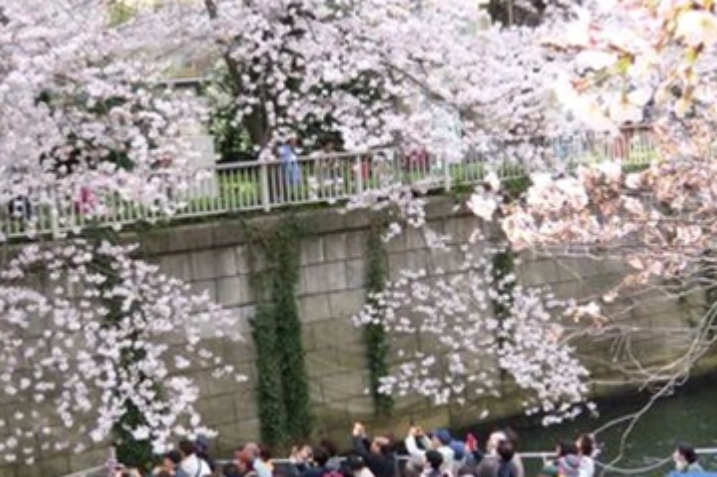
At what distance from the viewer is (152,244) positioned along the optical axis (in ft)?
61.3

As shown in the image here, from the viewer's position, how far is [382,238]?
68.8ft

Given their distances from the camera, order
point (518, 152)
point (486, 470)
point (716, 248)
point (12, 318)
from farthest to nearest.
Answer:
point (518, 152)
point (12, 318)
point (486, 470)
point (716, 248)

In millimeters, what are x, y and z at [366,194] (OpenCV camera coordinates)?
(112, -624, 20331)

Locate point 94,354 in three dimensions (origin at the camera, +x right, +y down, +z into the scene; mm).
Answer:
(-3385, 1487, 18243)

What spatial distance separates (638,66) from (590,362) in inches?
782

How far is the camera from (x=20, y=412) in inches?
698

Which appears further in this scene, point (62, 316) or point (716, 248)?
point (62, 316)

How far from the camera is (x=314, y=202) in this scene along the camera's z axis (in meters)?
20.5

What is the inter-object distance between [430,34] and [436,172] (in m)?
2.67

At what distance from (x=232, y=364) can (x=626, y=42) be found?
53.0 ft

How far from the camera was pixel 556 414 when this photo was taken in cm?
2180

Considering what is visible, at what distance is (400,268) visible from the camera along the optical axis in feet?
69.9

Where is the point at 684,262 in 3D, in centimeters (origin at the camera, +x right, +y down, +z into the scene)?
(181, 13, 800)

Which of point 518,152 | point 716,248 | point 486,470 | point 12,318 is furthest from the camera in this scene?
point 518,152

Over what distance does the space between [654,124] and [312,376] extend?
1070 centimetres

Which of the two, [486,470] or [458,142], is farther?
[458,142]

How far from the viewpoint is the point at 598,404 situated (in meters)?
23.0

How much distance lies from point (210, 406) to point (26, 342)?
9.23 ft

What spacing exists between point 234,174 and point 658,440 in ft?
23.4

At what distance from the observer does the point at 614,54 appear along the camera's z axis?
3.78 m

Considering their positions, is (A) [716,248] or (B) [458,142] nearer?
(A) [716,248]

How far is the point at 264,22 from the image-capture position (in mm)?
18738
